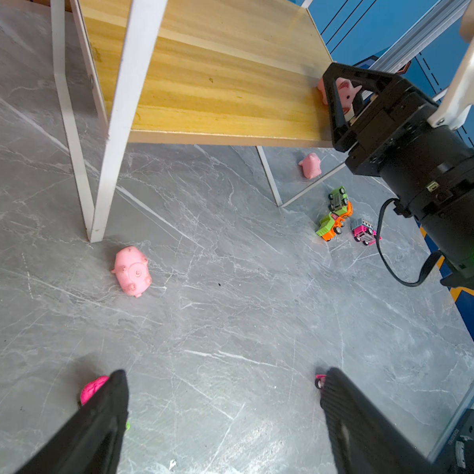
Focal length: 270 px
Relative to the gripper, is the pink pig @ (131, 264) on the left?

yep

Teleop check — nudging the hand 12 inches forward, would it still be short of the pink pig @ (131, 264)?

nope

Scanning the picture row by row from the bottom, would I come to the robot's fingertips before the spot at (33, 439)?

nope

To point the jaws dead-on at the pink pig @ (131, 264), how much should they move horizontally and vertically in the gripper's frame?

left 3.6 inches, down 2.2 inches

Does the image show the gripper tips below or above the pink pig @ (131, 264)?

below

